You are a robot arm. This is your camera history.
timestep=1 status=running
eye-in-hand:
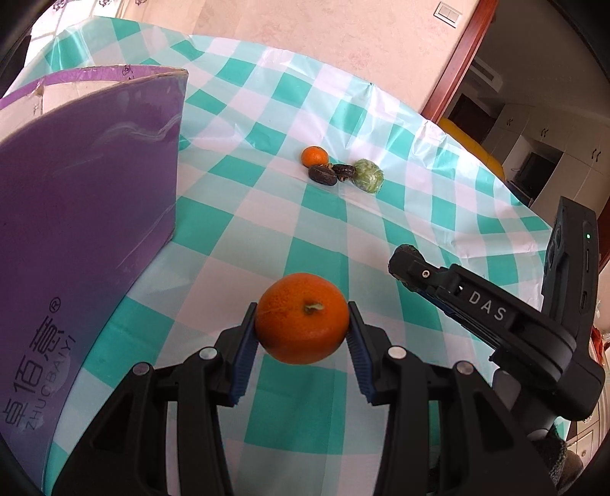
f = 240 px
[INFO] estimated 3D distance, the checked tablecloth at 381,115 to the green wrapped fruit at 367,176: 0.14 metres
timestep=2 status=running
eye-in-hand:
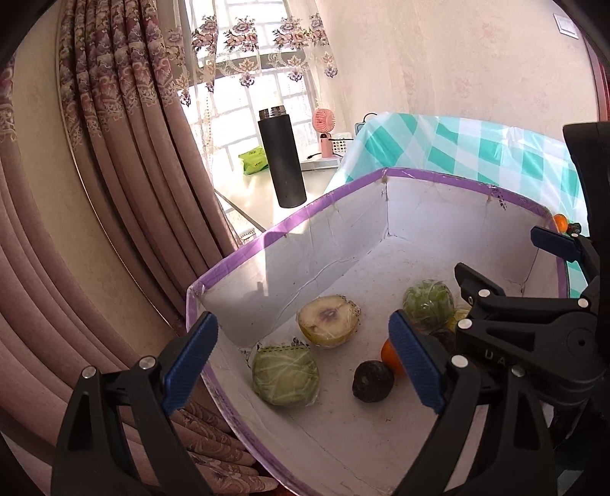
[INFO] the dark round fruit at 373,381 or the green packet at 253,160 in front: The dark round fruit
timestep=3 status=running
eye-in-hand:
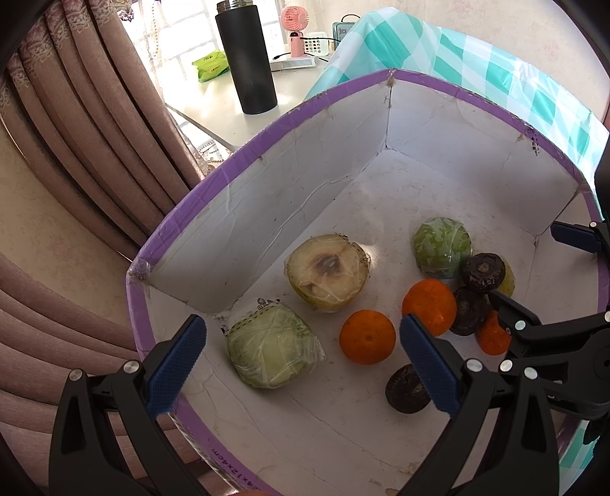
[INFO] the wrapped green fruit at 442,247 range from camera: 0.17 metres
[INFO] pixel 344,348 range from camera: 0.16 metres
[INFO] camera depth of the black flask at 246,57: 0.26 metres
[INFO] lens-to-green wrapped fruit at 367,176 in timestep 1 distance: 0.35 metres
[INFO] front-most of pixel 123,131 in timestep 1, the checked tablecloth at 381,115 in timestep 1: Pixel 123,131 in timestep 1
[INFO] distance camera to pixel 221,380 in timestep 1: 0.07 metres
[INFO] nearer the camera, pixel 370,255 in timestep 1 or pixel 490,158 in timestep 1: Pixel 370,255 in timestep 1
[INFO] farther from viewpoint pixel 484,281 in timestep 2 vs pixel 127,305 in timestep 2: Pixel 127,305 in timestep 2
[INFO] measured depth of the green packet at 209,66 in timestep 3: 0.53 metres
